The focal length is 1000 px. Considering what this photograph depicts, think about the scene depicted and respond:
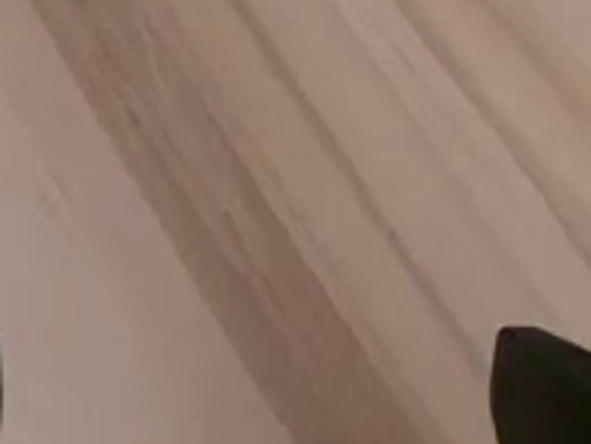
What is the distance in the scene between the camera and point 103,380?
0.830ft

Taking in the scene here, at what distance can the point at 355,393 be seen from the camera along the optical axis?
25.5 cm

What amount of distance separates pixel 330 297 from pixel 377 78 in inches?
2.43

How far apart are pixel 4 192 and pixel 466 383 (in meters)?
0.13

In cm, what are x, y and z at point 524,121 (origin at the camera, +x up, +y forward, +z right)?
(2.7, 27.5, 6.0)

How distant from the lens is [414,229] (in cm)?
26.6

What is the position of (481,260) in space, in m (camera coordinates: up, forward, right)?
(-0.010, 0.265, 0.047)

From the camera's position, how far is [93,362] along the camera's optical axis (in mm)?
254

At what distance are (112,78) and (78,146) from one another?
0.02m

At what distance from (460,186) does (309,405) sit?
7.0 cm

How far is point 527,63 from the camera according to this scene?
0.28m

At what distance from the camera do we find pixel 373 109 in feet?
0.90

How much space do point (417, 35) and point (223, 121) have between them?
0.192ft

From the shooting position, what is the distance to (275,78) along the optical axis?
0.28 meters

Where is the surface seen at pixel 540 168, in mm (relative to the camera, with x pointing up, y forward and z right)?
(14, 272, 63)

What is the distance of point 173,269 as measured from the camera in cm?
26.1

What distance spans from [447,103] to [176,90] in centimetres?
7.3

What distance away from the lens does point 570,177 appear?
0.890 ft
